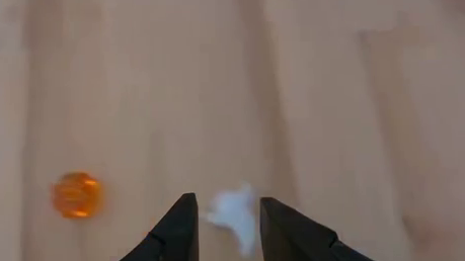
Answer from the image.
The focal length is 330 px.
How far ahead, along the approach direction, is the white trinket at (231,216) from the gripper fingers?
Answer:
1.7 in
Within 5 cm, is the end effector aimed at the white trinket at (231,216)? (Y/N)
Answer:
Y
